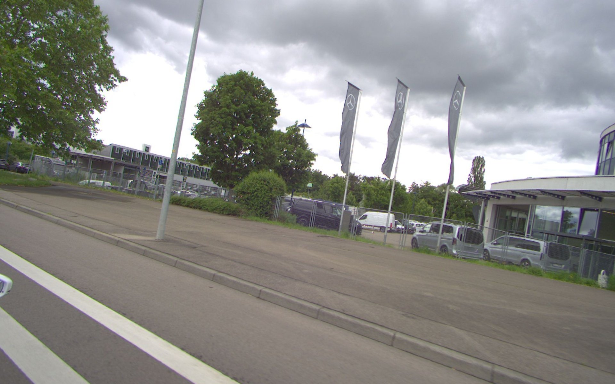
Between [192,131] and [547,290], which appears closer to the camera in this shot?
[547,290]

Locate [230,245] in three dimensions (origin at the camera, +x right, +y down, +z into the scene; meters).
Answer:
(-2.00, 1.11, 8.03)

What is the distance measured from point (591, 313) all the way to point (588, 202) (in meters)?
17.7

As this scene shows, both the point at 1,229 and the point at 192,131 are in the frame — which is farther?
the point at 192,131

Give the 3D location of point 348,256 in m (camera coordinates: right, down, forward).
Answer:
(1.14, 1.59, 9.25)

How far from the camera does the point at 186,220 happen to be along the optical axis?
12.9 metres

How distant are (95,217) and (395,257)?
9.70 m

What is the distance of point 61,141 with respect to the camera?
876 inches

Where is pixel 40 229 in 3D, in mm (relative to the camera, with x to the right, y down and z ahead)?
(-6297, 658, 7426)

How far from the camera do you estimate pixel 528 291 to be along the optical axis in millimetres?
8064

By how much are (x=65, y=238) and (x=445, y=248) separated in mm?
13420

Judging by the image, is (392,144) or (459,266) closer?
(459,266)

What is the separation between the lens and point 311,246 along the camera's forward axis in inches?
404

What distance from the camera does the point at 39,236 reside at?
669 cm

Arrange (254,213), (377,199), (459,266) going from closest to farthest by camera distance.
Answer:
(459,266) < (254,213) < (377,199)

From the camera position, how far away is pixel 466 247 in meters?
16.2

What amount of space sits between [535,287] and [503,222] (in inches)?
908

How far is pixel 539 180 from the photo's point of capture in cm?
2301

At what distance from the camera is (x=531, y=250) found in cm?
1450

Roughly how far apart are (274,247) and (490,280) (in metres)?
6.15

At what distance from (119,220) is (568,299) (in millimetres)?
12423

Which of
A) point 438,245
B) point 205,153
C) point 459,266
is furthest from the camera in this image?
point 205,153

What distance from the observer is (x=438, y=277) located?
7.99 metres
